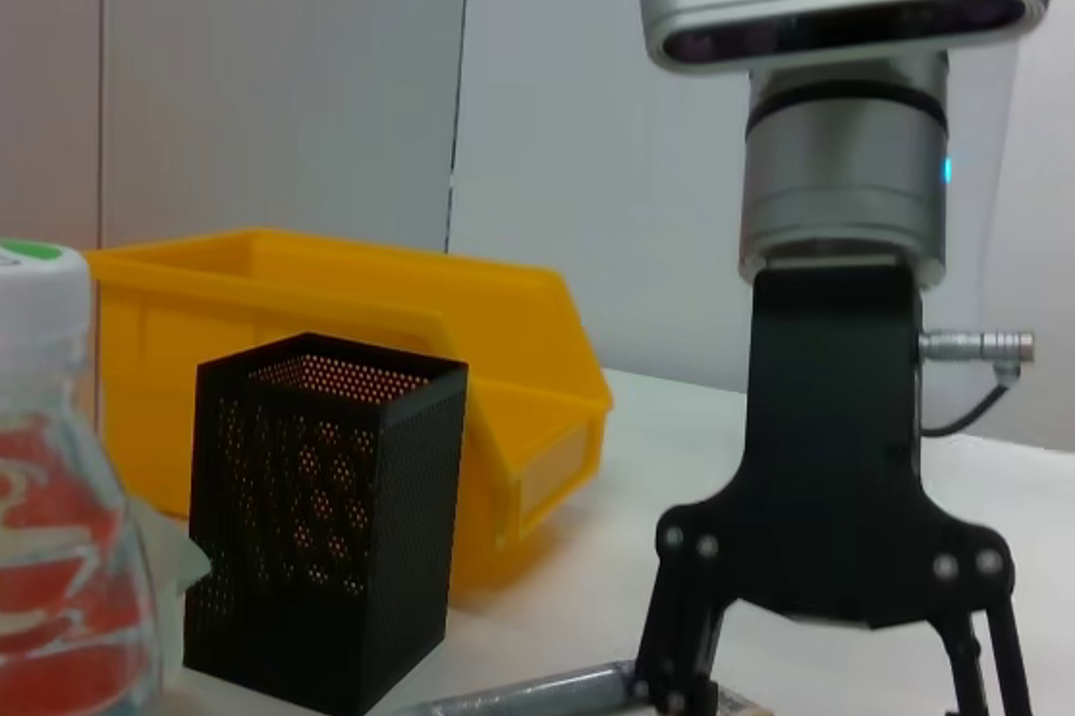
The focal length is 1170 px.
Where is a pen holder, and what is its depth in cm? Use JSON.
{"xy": [327, 454], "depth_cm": 37.7}
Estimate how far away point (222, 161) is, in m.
0.683
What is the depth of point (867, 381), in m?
0.294
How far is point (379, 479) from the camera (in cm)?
37.4
